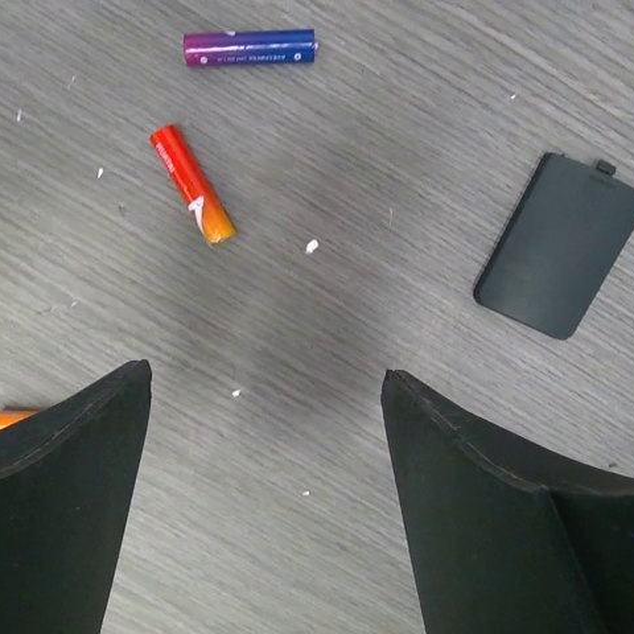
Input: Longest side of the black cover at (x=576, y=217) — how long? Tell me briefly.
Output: Probably 5.8 cm.
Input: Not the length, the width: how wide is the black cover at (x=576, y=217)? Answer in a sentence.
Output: I'd estimate 3.8 cm.
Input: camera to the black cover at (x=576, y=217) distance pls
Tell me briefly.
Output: Somewhere near 17.3 cm.
